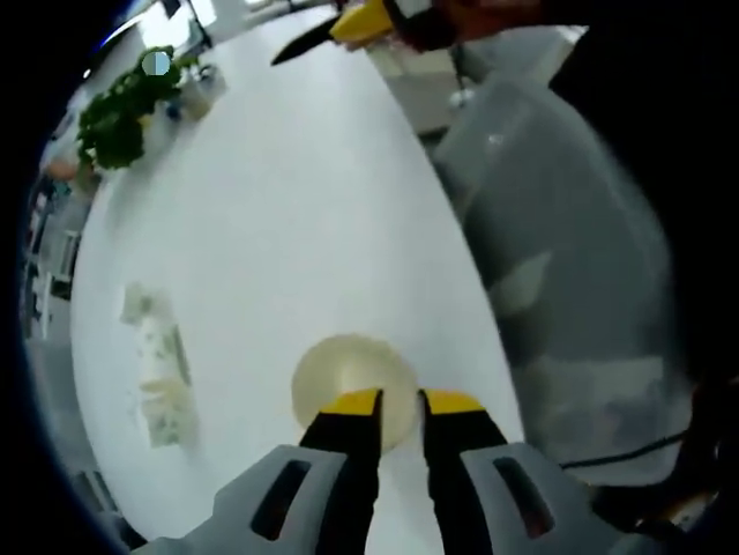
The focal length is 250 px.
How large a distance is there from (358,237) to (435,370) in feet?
0.513

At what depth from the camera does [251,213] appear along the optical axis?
0.873ft

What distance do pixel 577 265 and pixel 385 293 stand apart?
19.0 cm

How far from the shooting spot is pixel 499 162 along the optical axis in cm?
21.7

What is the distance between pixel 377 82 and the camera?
0.337 metres

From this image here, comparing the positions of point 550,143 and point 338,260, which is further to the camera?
point 338,260

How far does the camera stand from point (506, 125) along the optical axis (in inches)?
7.57

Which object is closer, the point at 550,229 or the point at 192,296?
the point at 550,229

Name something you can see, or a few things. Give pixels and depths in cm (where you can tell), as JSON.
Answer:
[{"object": "paper cup", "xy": [352, 387]}, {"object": "table", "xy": [289, 208], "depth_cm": 26.6}]

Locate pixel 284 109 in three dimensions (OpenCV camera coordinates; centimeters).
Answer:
(-19.8, -31.1, 32.2)

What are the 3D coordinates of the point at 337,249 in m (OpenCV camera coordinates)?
(-0.061, -0.037, 0.253)

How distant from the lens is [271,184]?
0.908ft

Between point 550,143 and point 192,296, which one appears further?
point 192,296

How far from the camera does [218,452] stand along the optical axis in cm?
18.9

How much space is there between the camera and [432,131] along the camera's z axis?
2.532 ft

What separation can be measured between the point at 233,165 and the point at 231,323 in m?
0.245

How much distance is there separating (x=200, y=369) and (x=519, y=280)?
38.6cm

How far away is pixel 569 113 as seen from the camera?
0.459ft
